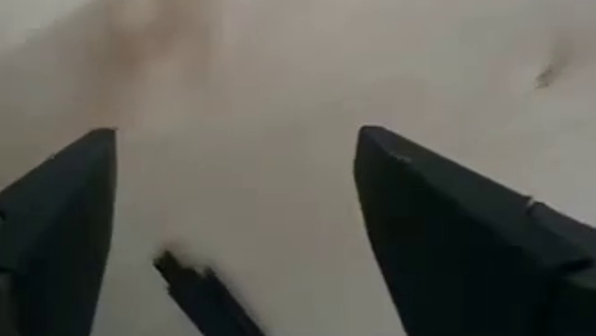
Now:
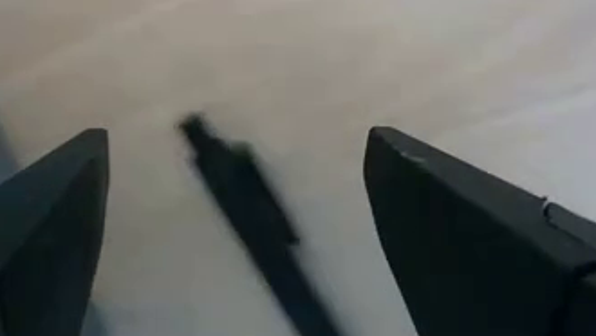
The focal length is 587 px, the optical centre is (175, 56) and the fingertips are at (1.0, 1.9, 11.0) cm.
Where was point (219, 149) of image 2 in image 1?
[190, 275]
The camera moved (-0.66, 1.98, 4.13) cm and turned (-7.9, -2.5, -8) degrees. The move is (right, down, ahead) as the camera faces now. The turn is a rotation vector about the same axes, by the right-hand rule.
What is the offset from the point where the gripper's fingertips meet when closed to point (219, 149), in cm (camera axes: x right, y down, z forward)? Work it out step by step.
Same point in image 1: (190, 275)
Lens distortion: small
Without the rotation = (190, 275) rotated by (7.9, 2.5, 8) degrees = (191, 189)
Shift in y = 189 − 149 = 40 px
Pixels from centre = 189 − 56 = 133 px
Depth = (focal length × move down − pixels from centre × move ahead) / shift = (587 × 1.98 − 133 × 4.13) / 40 = (1162.26 − 549.29) / 40 = 612.97 / 40 = 15.3 cm
Right of the camera = (x − centre x) × depth / focal length = (219 − 175) × 15.3 / 587 = 1.1 cm
Down from the camera = (y − centre y) × depth / focal length = (149 − 56) × 15.3 / 587 = 2.4 cm
From the fingertips = (right, down, depth) − fingertips = (1.1, 2.4, 15.3) − (1.0, 1.9, 11.0) = (0.1, 0.5, 4.3) cm
If I closed now, would that point be between the fingertips? no
